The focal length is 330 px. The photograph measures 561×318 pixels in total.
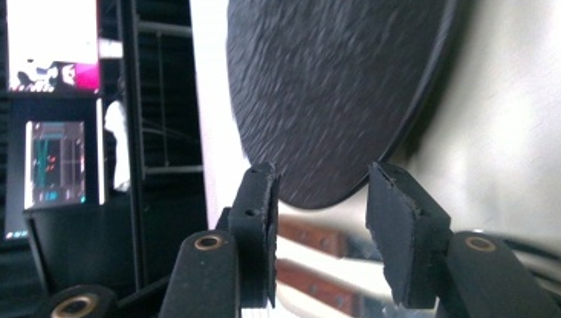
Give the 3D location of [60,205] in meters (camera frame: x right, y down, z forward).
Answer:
(-0.910, 0.194, 1.403)

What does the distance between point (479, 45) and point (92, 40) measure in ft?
6.368

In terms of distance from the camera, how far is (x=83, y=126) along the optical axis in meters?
1.558

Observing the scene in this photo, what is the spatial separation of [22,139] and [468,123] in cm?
180.3

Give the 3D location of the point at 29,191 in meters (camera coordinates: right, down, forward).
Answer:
(-1.044, 0.138, 1.418)

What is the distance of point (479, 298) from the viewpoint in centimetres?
5.4

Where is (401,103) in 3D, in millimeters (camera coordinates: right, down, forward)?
(47, -22, 128)

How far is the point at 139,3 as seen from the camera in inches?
76.82

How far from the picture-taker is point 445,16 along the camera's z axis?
0.371 ft

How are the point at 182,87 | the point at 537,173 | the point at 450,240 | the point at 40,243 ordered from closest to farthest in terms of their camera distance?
the point at 450,240 → the point at 537,173 → the point at 40,243 → the point at 182,87

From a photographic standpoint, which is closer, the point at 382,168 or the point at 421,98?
the point at 382,168

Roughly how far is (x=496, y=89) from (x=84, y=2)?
2.079m

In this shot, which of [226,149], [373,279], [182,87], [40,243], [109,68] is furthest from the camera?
[182,87]

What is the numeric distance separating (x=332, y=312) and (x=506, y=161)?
0.127m

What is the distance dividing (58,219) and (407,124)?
5.109 ft

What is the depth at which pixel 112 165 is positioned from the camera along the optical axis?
1538 mm

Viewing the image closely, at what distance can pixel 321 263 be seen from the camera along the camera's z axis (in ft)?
0.648

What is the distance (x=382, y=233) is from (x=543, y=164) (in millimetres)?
51

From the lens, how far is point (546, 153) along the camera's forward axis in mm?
90

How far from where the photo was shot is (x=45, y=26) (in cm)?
163.4

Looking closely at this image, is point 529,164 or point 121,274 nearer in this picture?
point 529,164

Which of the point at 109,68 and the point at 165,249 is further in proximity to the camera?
the point at 109,68

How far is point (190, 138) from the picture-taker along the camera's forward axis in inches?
75.63
